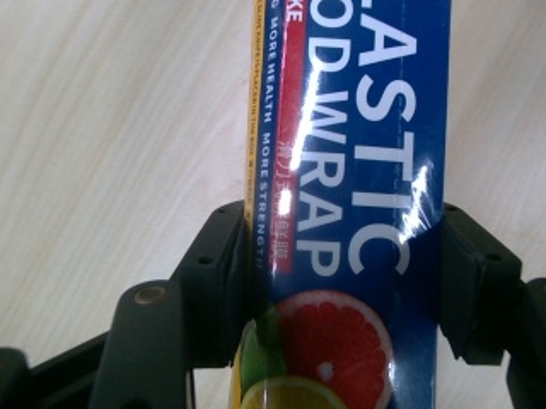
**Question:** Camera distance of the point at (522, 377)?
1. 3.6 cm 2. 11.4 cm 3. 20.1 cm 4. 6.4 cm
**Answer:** 4.

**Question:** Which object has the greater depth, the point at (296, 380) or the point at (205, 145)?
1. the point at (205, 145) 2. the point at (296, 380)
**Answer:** 1.

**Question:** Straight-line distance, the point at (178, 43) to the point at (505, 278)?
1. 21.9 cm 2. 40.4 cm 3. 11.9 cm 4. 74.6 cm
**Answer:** 1.

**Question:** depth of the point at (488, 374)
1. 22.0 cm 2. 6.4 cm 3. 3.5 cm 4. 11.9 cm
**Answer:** 1.

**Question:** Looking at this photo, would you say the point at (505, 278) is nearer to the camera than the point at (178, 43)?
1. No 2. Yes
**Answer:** 2.

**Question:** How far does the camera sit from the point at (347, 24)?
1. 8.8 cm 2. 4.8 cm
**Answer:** 1.

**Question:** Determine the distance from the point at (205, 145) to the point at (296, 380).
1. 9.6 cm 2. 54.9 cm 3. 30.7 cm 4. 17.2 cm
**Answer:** 4.

